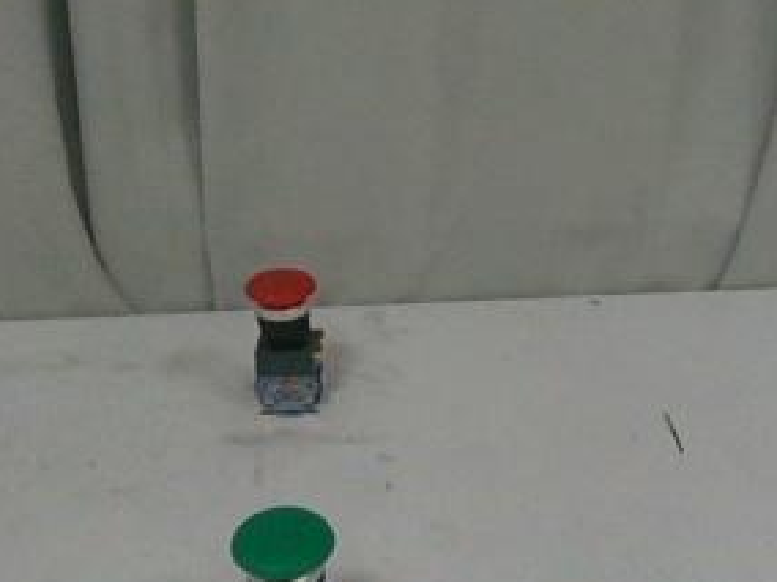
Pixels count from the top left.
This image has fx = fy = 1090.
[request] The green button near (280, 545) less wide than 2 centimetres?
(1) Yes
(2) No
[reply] (2)
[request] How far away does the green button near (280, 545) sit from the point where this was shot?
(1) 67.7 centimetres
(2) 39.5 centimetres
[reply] (2)
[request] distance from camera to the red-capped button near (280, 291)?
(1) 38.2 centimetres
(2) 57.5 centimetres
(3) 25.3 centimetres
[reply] (2)
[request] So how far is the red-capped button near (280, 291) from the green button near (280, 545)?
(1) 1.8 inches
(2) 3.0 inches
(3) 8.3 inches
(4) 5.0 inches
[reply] (3)
